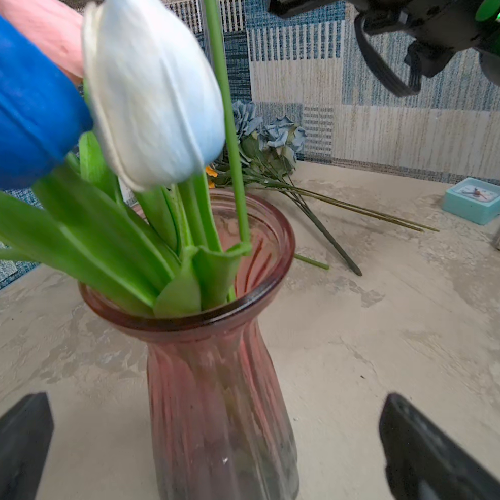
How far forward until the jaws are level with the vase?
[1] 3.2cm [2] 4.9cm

2

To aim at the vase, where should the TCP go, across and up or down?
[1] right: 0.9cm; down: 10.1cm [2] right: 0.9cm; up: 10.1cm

1

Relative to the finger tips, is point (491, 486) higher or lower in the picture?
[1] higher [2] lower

2

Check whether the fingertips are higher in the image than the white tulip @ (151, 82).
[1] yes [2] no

2

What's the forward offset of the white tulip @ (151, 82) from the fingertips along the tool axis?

1.4cm

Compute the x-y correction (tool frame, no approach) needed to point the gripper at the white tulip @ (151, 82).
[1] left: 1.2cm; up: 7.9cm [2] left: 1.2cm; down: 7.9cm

1

